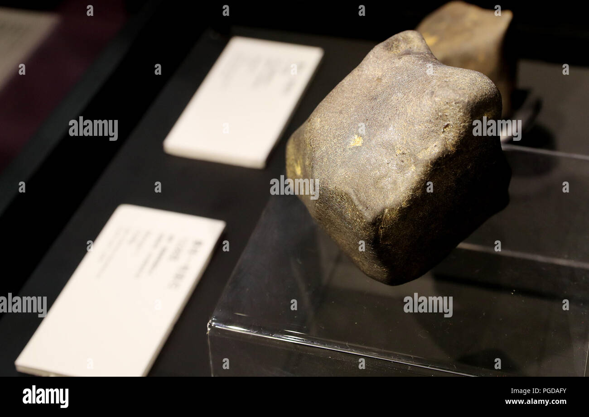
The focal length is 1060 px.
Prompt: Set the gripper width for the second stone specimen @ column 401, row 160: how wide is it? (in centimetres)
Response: 11.3

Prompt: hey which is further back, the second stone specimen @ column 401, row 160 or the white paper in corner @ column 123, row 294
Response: white paper in corner

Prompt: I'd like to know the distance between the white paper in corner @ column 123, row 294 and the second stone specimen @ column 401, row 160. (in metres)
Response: 0.201

